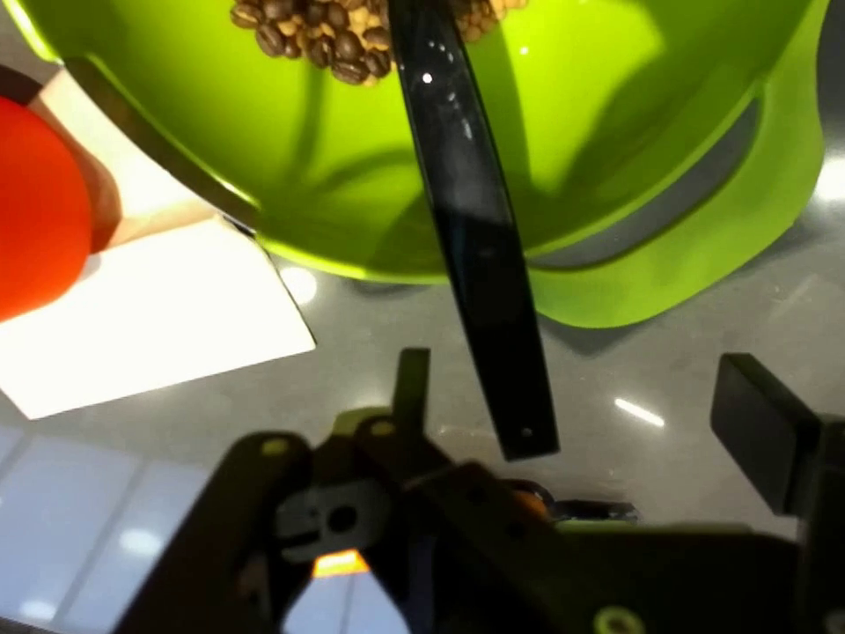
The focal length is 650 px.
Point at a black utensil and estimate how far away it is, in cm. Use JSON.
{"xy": [481, 238], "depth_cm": 17.0}
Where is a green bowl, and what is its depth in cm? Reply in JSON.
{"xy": [600, 300], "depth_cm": 19.2}
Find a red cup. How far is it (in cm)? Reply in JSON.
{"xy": [29, 221], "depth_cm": 21.6}
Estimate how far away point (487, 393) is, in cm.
18.1
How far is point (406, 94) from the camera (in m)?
0.166
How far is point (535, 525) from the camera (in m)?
0.088
